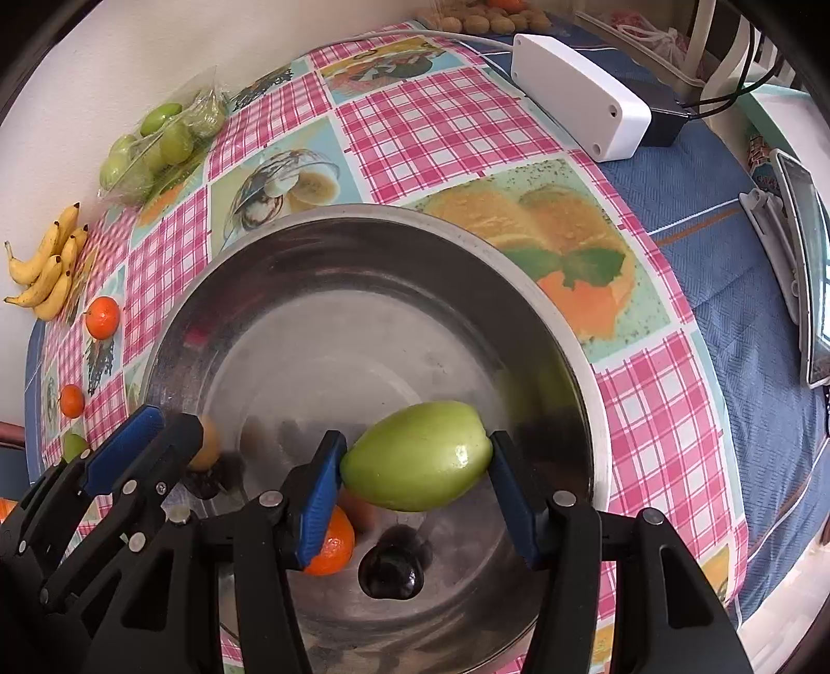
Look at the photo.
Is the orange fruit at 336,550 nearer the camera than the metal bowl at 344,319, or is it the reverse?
the orange fruit
